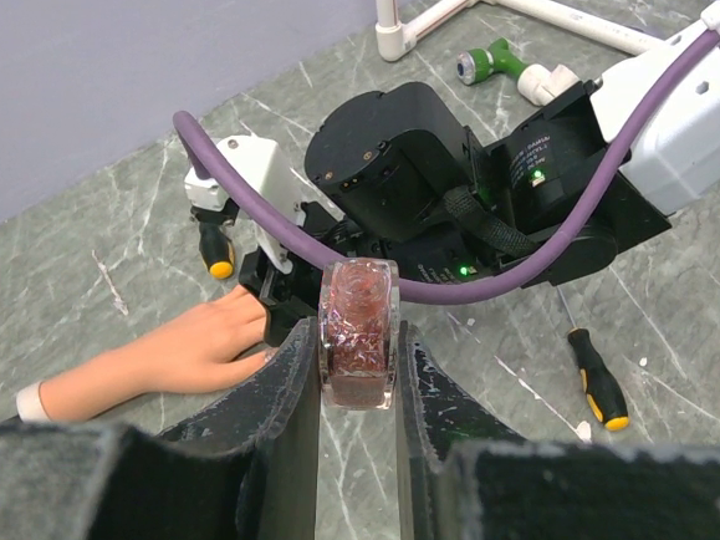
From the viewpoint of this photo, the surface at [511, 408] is 41.6 cm away.
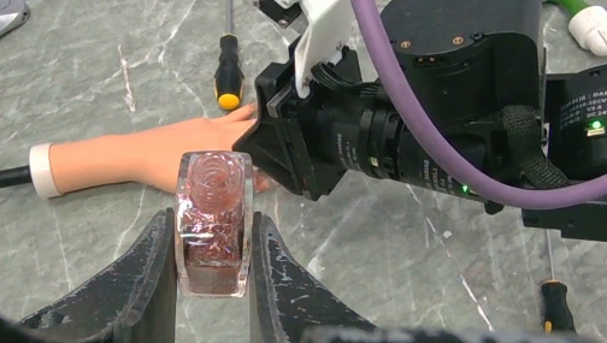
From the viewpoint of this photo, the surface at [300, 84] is 31.0 cm away.
